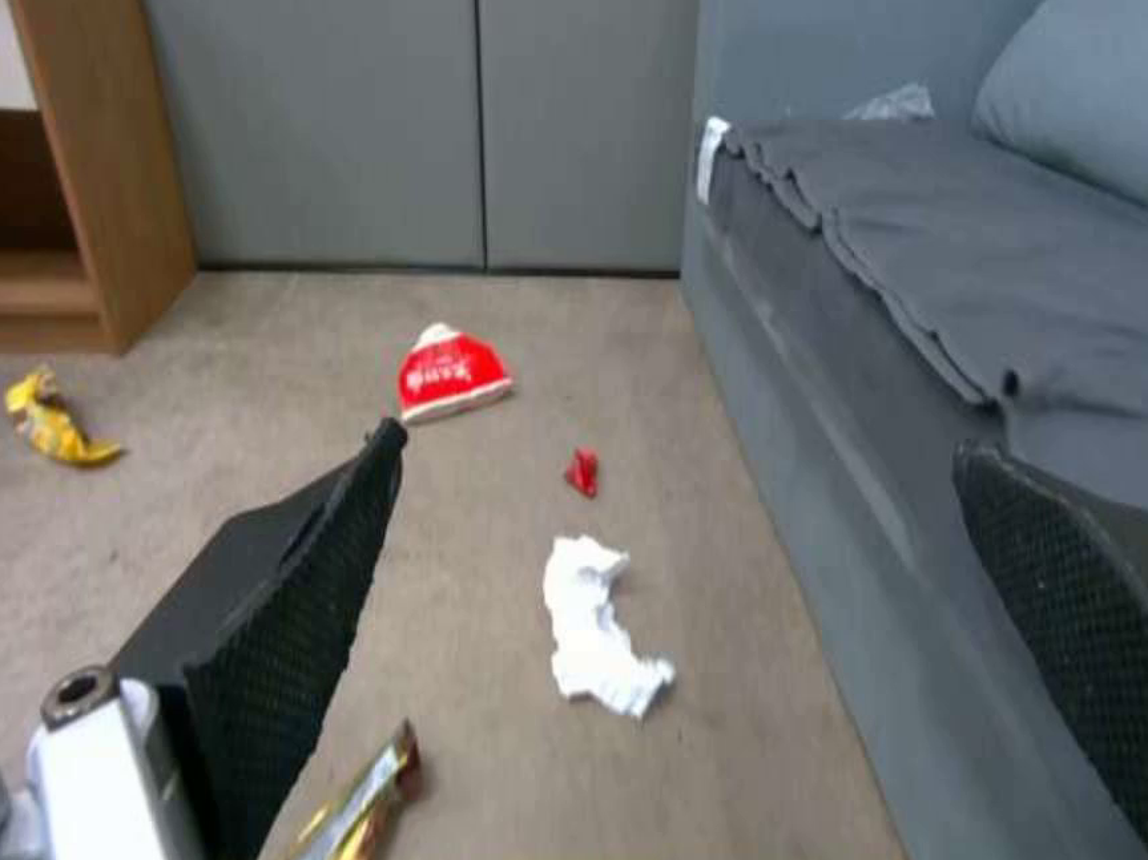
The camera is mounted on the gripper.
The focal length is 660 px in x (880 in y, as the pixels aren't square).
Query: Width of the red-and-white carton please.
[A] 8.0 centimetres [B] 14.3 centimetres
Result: [B] 14.3 centimetres
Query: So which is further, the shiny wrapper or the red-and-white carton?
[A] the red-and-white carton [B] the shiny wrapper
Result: [A] the red-and-white carton
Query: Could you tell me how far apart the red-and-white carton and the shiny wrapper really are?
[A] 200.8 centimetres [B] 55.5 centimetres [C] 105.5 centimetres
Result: [B] 55.5 centimetres
